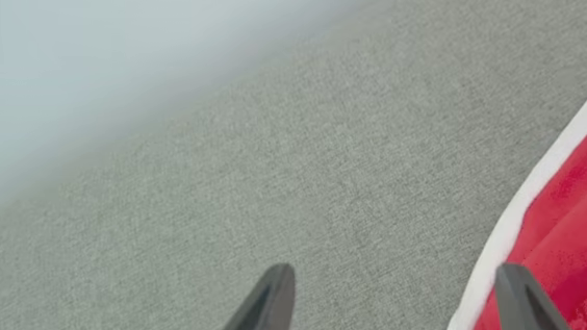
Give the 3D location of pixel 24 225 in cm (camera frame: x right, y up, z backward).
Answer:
(-15.4, -3.6, -32.4)

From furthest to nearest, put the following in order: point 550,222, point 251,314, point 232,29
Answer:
point 232,29 → point 550,222 → point 251,314

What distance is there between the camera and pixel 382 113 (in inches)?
9.72

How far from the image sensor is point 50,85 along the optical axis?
0.428 m

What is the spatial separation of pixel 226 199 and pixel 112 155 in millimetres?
104

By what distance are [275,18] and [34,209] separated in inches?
8.97

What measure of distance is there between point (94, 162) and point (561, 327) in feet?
1.002

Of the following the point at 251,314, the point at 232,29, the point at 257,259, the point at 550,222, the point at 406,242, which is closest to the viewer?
the point at 251,314

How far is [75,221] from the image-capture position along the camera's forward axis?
30.1 centimetres

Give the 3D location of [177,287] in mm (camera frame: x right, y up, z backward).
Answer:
(-52, -57, -242)

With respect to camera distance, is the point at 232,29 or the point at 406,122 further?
the point at 232,29

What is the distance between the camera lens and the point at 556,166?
176 millimetres

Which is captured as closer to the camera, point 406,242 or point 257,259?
point 406,242

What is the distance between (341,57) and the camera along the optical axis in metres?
0.290

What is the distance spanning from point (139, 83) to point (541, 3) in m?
0.317

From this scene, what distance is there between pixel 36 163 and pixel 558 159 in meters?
0.437

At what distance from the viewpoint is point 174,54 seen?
0.437 meters

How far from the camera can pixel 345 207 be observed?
0.226 meters

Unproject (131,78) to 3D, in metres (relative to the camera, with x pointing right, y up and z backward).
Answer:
(-0.125, 0.066, -0.442)

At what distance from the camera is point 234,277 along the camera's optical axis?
0.757ft

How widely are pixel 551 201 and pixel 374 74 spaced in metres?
0.127

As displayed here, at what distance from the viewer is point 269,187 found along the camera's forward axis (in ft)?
0.825
